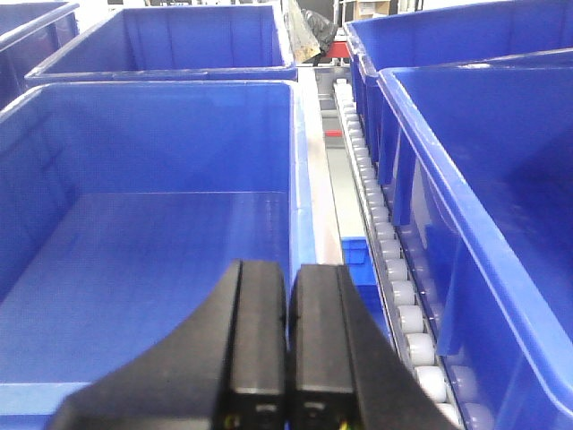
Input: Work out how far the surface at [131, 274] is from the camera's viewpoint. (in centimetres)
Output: Depth: 49.4 cm.
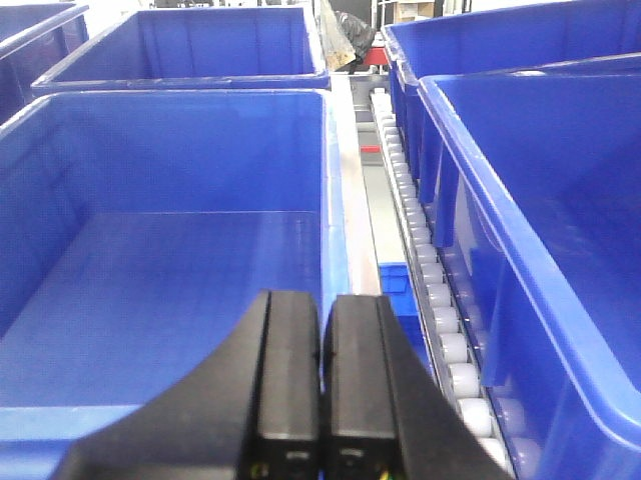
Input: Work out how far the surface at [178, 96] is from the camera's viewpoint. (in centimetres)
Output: Depth: 55.9 cm.
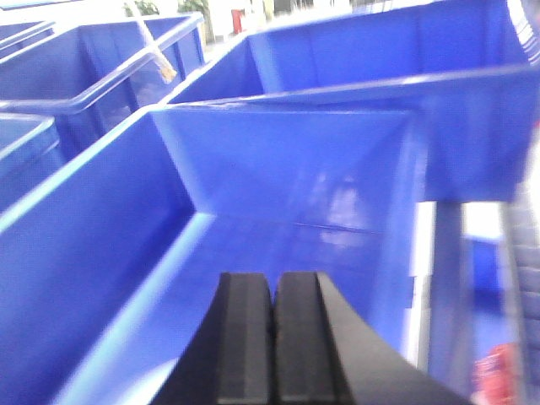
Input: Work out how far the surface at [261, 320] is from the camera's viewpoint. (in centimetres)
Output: Depth: 9.5 cm.
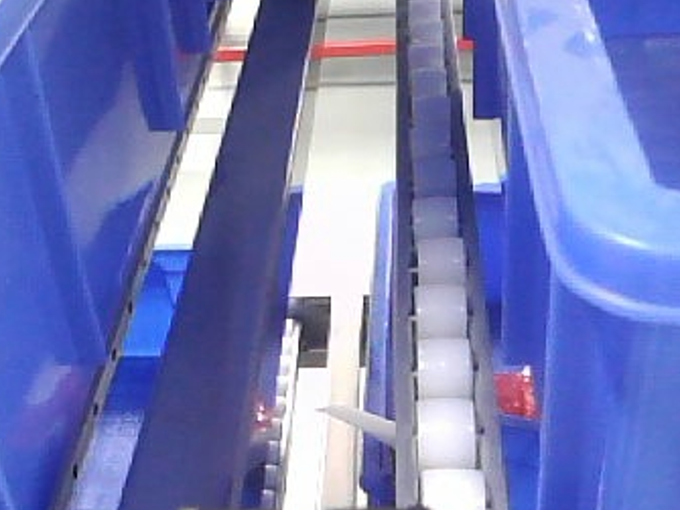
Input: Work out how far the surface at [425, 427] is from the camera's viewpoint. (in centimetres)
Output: Depth: 36.9 cm.
